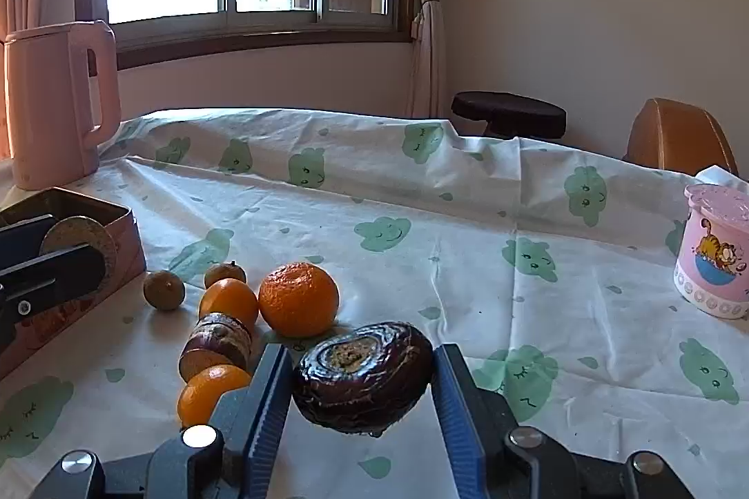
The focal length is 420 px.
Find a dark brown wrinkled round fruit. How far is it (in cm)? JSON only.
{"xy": [359, 382], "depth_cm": 10.5}
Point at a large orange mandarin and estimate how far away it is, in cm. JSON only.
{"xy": [297, 295], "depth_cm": 22.7}
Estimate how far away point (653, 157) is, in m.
1.038
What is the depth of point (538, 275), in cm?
29.6
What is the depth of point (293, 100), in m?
1.685
